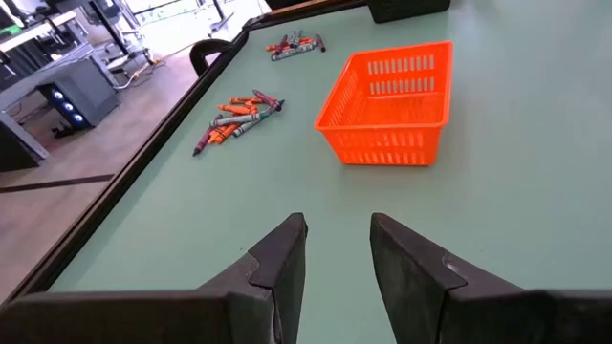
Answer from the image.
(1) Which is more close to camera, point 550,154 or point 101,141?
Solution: Point 550,154 sits closer.
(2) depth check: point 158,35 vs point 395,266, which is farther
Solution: Probably point 158,35.
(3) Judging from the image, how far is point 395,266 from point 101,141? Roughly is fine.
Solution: It's about 3.0 metres.
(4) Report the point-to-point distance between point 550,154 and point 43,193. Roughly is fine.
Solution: 2.8 metres
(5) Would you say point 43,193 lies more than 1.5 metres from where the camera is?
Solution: Yes
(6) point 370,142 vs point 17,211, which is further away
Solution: Point 17,211 is further away.
